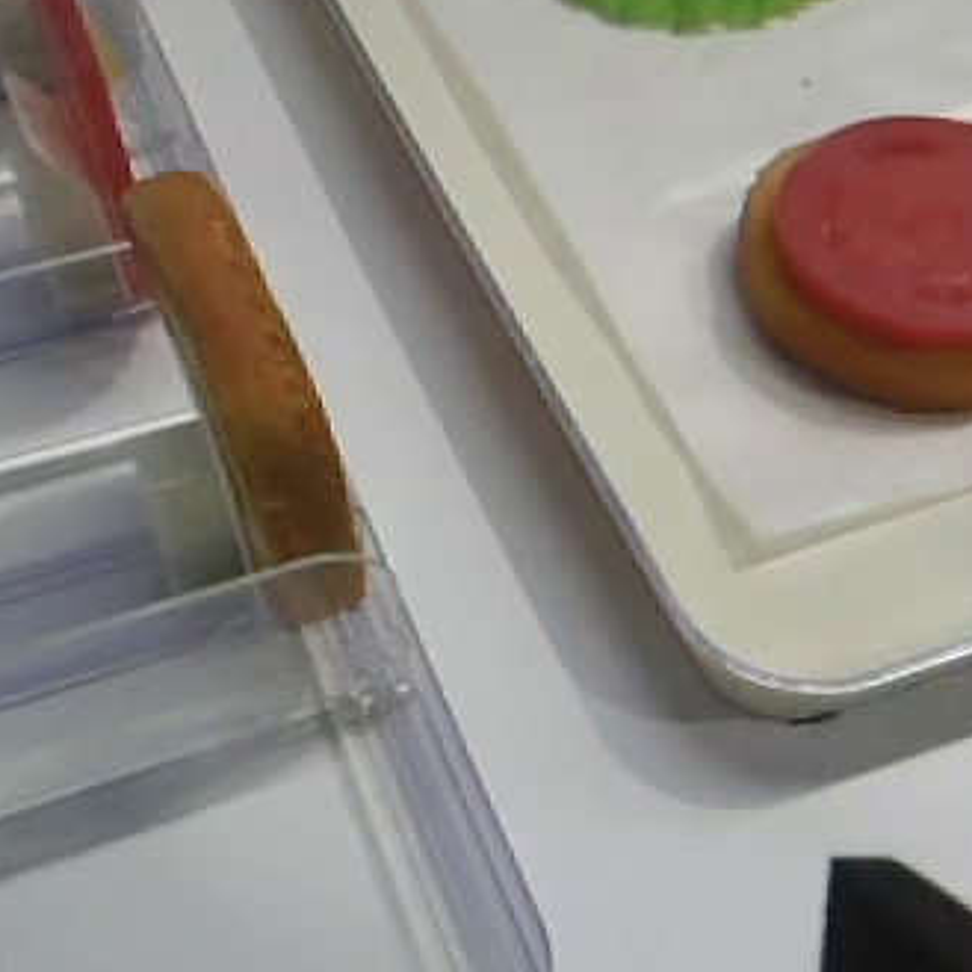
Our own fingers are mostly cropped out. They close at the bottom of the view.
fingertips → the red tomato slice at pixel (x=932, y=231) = 315 mm.
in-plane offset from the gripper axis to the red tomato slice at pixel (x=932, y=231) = Right: 139 mm / up: 27 mm.
